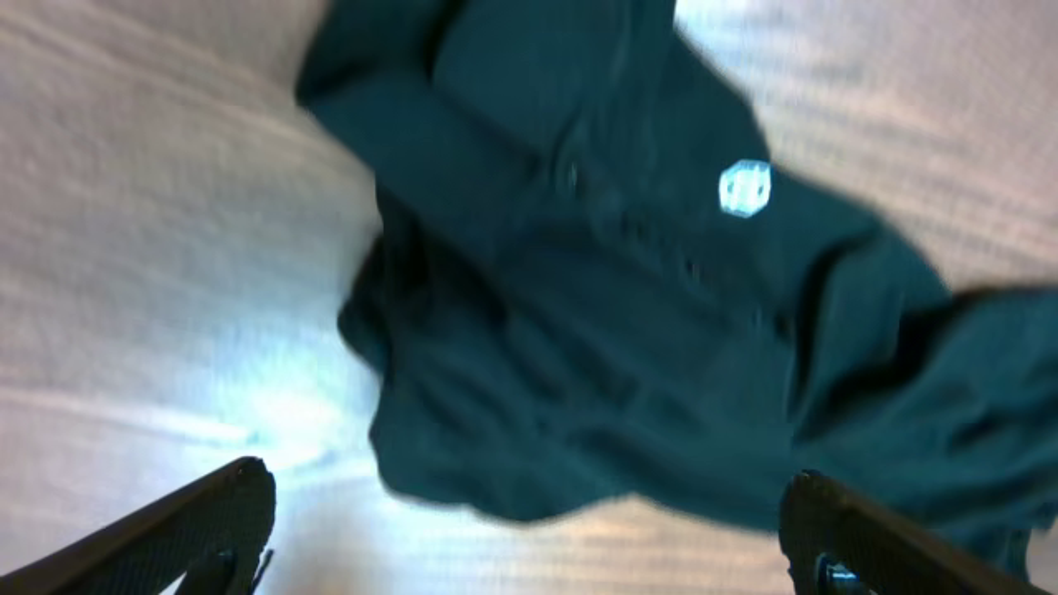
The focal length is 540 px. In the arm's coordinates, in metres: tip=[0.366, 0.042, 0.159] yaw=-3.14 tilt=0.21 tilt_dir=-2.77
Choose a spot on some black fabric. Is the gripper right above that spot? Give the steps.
Black fabric: at (625, 341)
Where the gripper would land: (462, 244)
Error right in the picture: about 0.073 m
Error up in the picture: about -0.045 m
Picture right, in the arm's axes = (cos(yaw), sin(yaw)) = (cos(-3.14), sin(-3.14)) = (-1.000, -0.002)
Picture up, in the arm's axes = (-sin(yaw), cos(yaw)) = (0.002, -1.000)
Move = error right * picture right + error up * picture up = 0.073 * (-1.000, -0.002) + (-0.045) * (0.002, -1.000) = (-0.073, 0.045) m
New position = tip + move = (0.366, 0.042) + (-0.073, 0.045) = (0.293, 0.087) m
Length of the move = sqrt((-0.073)^2 + 0.045^2) = 0.086 m
Lined up (within 0.02 m)? 0.086 >= 0.02, so no
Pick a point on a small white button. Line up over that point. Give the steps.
Small white button: at (748, 176)
Where the gripper would land: (462, 244)
Error right in the picture: about 0.136 m
Error up in the picture: about 0.028 m
Picture right, in the arm's axes = (cos(yaw), sin(yaw)) = (cos(-3.14), sin(-3.14)) = (-1.000, -0.002)
Picture up, in the arm's axes = (-sin(yaw), cos(yaw)) = (0.002, -1.000)
Move = error right * picture right + error up * picture up = 0.136 * (-1.000, -0.002) + 0.028 * (0.002, -1.000) = (-0.136, -0.028) m
New position = tip + move = (0.366, 0.042) + (-0.136, -0.028) = (0.230, 0.014) m
Length of the move = sqrt((-0.136)^2 + (-0.028)^2) = 0.139 m
Lined up before the move (within 0.02 m)? 0.139 >= 0.02, so no
